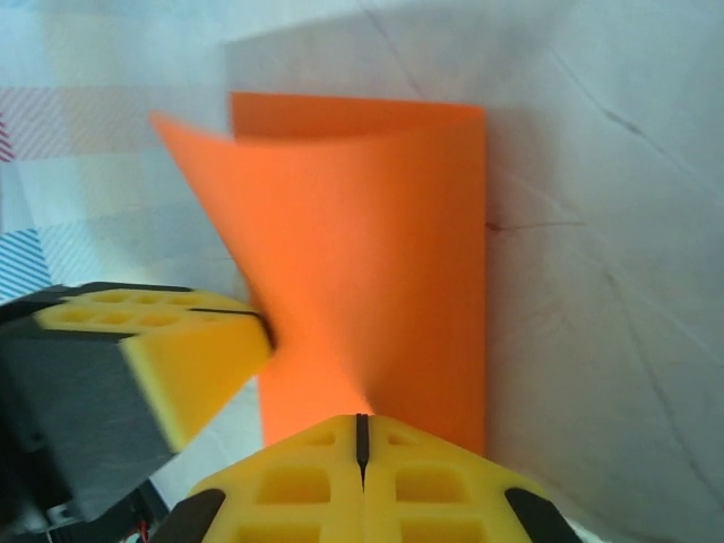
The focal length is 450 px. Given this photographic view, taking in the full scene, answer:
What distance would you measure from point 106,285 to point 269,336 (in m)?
0.07

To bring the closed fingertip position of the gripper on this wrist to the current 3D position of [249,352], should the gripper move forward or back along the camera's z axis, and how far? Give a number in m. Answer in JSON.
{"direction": "forward", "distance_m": 0.041}

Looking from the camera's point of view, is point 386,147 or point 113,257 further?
point 113,257

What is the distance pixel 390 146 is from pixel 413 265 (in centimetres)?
2.1

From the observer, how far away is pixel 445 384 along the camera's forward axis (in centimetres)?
8.5

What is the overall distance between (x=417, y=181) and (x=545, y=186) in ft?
0.07

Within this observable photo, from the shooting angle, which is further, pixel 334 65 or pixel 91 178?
pixel 91 178

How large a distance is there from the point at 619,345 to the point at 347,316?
0.176 feet

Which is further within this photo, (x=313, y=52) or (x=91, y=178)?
(x=91, y=178)

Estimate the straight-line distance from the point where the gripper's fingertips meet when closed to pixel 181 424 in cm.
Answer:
5.6

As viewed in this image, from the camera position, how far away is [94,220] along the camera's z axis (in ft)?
0.96

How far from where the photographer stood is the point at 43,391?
0.12 meters

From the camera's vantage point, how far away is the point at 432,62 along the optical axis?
0.241ft

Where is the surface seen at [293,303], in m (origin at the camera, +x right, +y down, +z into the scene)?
(-0.017, 0.008, 0.121)

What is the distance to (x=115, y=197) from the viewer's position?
9.44 inches

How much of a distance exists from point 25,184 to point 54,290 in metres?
0.46

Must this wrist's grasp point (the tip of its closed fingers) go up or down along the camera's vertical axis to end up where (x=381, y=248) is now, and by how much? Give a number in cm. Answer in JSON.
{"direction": "up", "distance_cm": 4.0}

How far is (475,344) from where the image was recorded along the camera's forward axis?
8.2cm

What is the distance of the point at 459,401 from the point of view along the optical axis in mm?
85

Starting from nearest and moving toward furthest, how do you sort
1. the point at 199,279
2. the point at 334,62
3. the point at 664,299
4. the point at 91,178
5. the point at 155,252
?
the point at 664,299 < the point at 334,62 < the point at 199,279 < the point at 155,252 < the point at 91,178

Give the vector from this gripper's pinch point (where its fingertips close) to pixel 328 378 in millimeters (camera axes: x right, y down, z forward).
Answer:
(-9, -7, 25)

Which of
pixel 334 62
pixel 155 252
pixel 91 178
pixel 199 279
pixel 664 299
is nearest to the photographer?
pixel 664 299

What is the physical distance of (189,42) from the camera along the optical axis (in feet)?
0.43

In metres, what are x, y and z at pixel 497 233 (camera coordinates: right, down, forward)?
(0.023, -0.007, 0.074)

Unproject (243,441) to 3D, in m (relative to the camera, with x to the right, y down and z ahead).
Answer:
(-0.049, 0.073, 0.193)

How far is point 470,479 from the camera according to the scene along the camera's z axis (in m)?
0.07

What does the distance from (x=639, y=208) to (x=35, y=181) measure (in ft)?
1.78
